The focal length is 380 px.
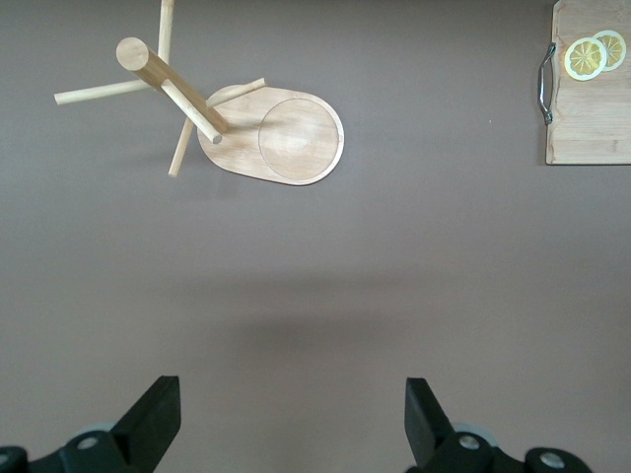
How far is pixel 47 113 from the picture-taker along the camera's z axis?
562 millimetres

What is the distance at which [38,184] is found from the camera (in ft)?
1.88

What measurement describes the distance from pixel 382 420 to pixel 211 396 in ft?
0.93

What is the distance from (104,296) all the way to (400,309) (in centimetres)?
46.8

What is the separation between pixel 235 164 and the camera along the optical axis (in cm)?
57.2

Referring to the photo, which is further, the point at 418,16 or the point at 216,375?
the point at 216,375

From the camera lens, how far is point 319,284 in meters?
0.60

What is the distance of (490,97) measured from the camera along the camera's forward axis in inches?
22.70

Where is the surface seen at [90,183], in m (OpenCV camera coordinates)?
(-0.346, -0.086, 0.575)

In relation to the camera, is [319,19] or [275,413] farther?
[275,413]

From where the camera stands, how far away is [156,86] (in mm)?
327

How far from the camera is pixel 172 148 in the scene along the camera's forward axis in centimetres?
57.3

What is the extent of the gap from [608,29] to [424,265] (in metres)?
0.43

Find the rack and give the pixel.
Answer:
(286, 138)

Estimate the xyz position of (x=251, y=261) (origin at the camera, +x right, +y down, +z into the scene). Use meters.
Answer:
(-0.104, 0.032, 0.595)

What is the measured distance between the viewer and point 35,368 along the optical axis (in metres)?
0.60

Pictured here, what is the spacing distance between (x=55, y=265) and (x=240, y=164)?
328mm

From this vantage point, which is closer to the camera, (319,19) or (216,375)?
(319,19)
